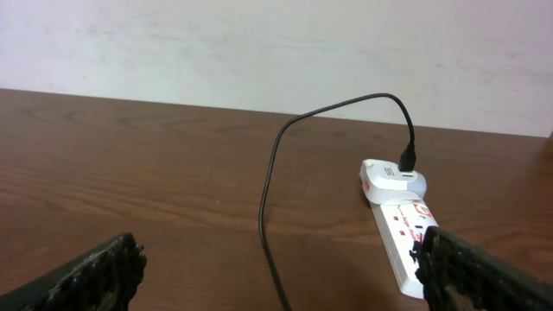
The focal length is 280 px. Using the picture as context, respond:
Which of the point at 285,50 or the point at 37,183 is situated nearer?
the point at 37,183

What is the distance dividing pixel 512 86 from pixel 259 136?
1.699ft

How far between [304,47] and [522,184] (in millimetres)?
426

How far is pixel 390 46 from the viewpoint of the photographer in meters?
0.534

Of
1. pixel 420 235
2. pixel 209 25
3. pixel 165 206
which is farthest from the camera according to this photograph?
pixel 209 25

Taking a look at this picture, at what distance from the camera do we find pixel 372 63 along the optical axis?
0.553 m

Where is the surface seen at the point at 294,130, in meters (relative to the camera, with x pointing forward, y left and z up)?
(0.539, -0.039, 0.045)

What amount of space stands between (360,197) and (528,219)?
212 mm

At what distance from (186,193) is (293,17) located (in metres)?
0.376

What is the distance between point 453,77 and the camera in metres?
0.555

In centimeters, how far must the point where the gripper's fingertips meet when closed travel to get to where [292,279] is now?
19.1

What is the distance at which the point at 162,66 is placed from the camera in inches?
22.84

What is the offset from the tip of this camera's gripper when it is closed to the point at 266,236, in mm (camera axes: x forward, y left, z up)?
(215, 8, -56)

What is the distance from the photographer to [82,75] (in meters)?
0.602

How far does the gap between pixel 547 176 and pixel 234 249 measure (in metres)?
0.510

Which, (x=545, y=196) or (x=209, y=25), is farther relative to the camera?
(x=209, y=25)

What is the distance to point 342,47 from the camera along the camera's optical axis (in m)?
0.540

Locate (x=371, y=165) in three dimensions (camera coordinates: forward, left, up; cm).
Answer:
(36.1, -12.5, -1.4)

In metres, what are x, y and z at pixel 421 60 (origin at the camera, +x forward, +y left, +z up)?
(0.543, -0.287, 0.184)

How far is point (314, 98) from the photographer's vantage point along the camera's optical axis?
0.596 metres

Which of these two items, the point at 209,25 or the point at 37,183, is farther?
the point at 209,25

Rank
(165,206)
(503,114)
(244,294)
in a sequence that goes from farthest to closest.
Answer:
(503,114), (165,206), (244,294)

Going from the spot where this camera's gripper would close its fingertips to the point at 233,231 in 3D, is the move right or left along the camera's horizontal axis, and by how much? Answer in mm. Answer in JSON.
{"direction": "left", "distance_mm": 45}

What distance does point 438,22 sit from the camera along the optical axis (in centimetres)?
50.8

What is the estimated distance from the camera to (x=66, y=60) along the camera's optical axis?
588mm

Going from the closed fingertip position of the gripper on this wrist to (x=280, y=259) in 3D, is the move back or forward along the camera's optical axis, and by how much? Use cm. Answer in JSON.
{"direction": "forward", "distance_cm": 18.9}

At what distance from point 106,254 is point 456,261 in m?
0.095
